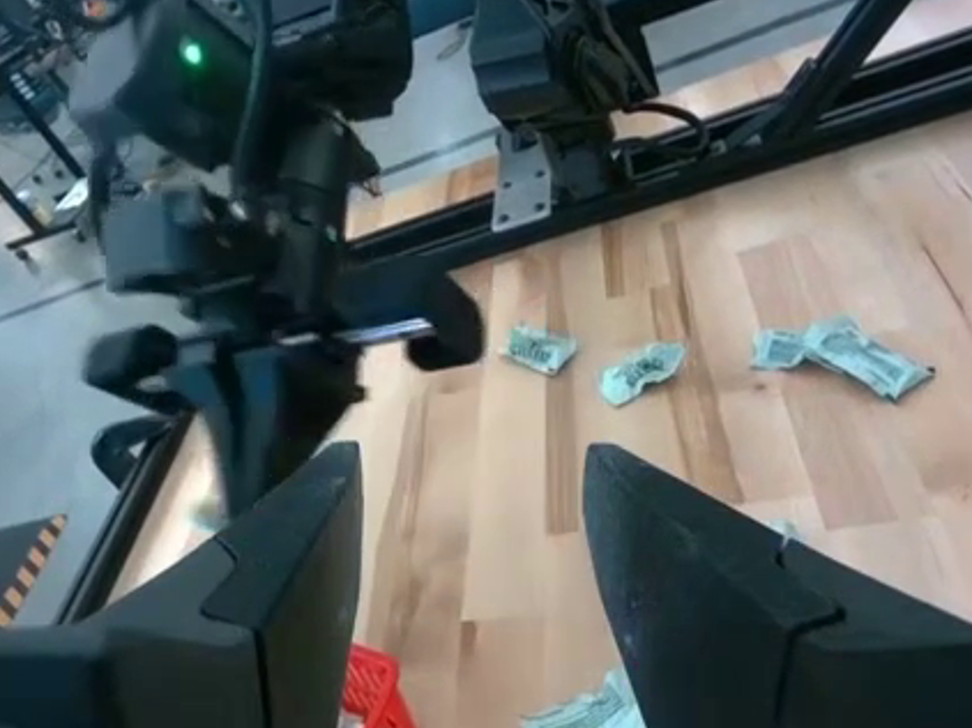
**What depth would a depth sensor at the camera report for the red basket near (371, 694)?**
333mm

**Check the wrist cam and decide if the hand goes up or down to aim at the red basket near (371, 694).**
down

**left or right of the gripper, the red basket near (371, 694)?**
left

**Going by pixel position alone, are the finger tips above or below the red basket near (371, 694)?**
above

